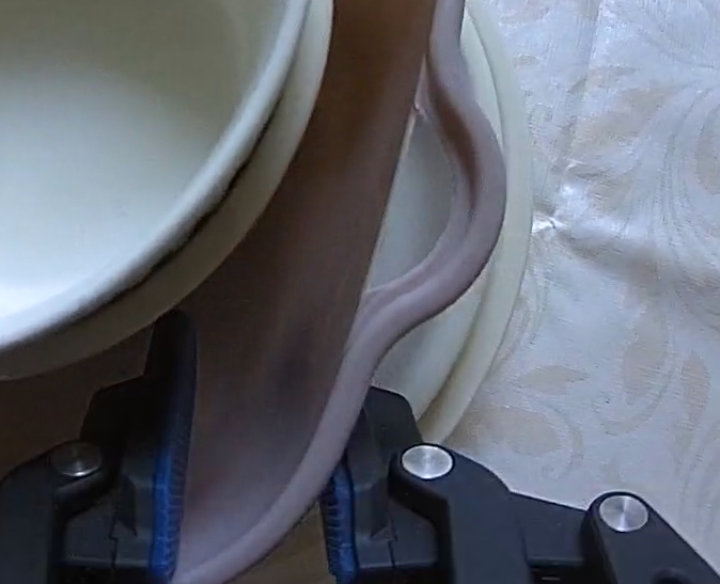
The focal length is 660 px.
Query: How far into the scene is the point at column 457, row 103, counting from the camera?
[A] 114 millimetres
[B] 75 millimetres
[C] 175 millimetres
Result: B
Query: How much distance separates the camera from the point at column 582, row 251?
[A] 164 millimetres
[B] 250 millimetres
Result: A
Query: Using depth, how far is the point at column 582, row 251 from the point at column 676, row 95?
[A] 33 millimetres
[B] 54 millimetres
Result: B
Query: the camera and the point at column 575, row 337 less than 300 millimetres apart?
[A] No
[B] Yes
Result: B
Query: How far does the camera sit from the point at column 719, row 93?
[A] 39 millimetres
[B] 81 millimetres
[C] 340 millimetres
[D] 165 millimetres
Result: D
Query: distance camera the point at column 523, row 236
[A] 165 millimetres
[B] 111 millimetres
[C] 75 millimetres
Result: A
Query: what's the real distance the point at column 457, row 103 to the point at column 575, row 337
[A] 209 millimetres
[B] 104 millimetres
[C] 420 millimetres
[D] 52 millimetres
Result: B
